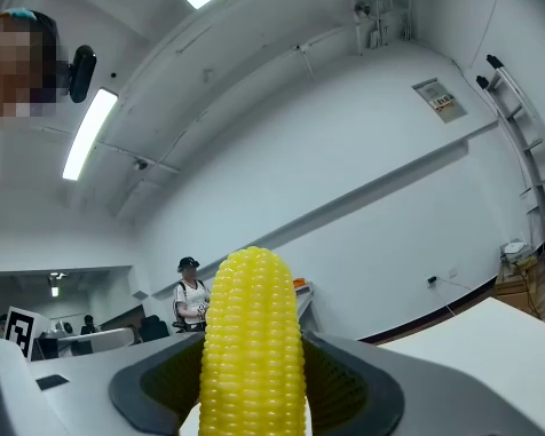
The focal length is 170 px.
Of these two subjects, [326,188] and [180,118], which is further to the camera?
[180,118]

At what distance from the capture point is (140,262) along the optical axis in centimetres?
257.0

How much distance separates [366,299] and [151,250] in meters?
3.213

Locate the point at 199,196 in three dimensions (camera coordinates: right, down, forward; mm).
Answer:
(-974, -315, 2231)

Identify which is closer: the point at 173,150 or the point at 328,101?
the point at 328,101

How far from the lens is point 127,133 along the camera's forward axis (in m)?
1.723

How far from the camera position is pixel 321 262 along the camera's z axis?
1.681 meters

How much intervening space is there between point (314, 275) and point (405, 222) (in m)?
1.027

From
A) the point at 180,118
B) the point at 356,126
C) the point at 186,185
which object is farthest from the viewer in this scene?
the point at 186,185

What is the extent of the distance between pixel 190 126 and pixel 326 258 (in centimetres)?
213.4

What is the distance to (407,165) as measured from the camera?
4.779 feet

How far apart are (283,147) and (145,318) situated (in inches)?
128.41

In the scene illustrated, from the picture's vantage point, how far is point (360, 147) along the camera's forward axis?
5.298 ft

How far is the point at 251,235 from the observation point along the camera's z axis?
189.9cm

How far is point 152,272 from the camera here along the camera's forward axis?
8.126 feet

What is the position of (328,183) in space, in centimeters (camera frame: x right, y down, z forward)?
(53.9, -34.0, 168.1)

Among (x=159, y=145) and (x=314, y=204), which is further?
(x=159, y=145)

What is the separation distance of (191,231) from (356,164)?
2130 millimetres

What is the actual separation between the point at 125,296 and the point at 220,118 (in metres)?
4.139

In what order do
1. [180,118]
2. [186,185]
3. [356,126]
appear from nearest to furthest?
[356,126] → [180,118] → [186,185]

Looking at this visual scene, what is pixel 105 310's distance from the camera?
10.771 ft

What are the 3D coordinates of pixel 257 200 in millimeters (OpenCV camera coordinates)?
(-169, -193, 1924)

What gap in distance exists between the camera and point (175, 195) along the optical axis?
2.420 m
